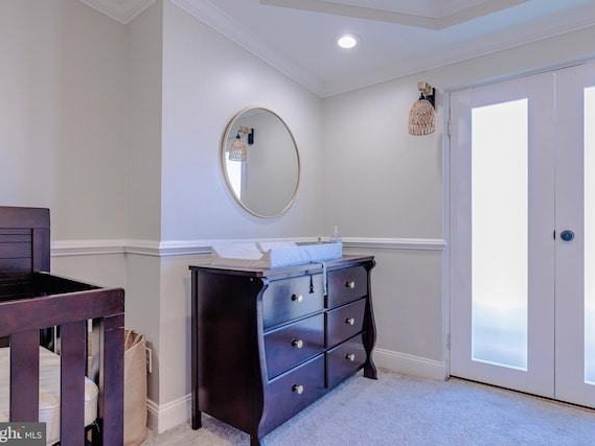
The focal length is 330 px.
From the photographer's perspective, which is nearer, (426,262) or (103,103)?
(103,103)

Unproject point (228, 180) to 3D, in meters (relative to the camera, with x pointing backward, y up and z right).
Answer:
(-2.10, 0.27, -0.43)

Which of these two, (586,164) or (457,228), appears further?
(457,228)

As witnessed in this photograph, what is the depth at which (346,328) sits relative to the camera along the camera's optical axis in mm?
2162

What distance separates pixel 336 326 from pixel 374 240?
85cm

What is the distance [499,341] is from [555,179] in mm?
1104

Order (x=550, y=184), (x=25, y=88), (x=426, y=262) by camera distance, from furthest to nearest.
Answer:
(x=426, y=262) > (x=550, y=184) > (x=25, y=88)

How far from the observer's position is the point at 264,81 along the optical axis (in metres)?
2.37

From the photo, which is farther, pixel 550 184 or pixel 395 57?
pixel 395 57

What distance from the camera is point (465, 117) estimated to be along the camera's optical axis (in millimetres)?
2302

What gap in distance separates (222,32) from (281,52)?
0.50 meters

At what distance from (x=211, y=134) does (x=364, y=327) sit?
65.2 inches

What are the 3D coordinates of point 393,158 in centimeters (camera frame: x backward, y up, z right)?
(-256, 50, 75)

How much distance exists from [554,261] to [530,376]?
750 millimetres

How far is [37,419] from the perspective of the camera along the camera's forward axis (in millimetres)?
887

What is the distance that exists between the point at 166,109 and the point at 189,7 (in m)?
0.60

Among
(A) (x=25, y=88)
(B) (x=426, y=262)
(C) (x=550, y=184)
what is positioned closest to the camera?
(A) (x=25, y=88)

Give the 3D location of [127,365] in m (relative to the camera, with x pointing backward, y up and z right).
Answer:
(-1.64, -0.69, -0.83)

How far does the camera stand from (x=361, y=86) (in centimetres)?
272

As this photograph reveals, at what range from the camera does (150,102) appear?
1.86m

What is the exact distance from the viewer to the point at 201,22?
6.38ft

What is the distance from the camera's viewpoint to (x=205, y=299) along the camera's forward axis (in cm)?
174

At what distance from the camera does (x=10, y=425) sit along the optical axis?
853 millimetres
